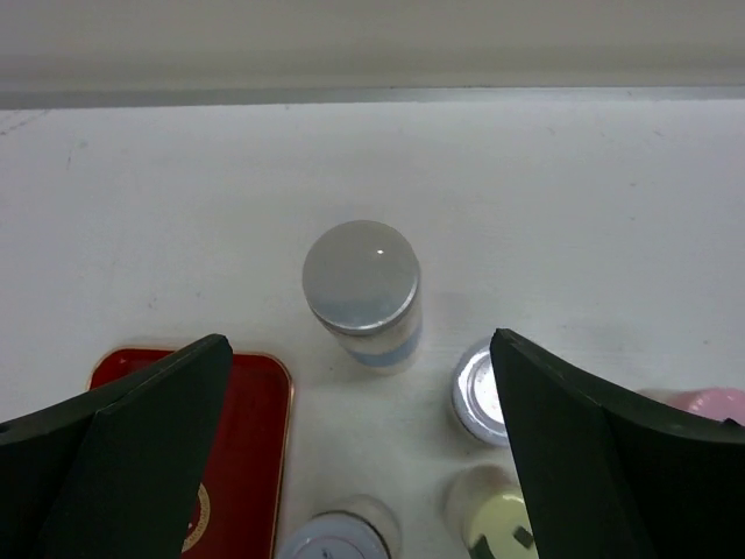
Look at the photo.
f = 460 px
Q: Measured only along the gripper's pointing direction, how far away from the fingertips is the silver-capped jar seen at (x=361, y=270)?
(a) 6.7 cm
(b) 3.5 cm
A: a
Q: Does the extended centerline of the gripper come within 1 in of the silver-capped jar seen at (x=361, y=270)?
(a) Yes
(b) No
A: b
